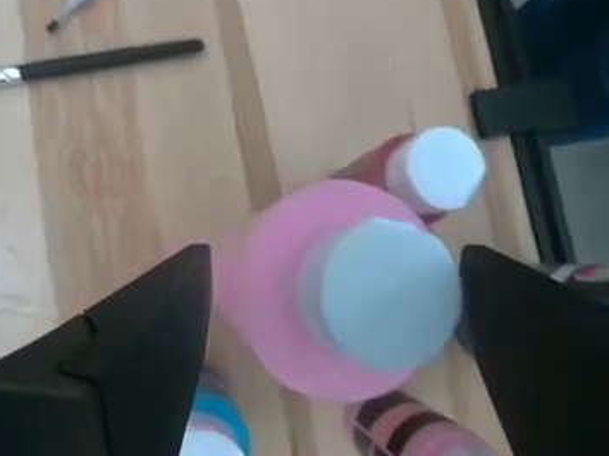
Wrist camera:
A scanner reads this picture one horizontal line at a time, beginning with the top line. Which of the pink paint bottle seen at (408, 437) or the white cap seen at (436, 169) does it reach first? Answer: the white cap
With y growing downward, would a filter keeping objects whose y is greater than the y of the pink paint bottle seen at (408, 437) keep the white cap seen at (436, 169)? Answer: no
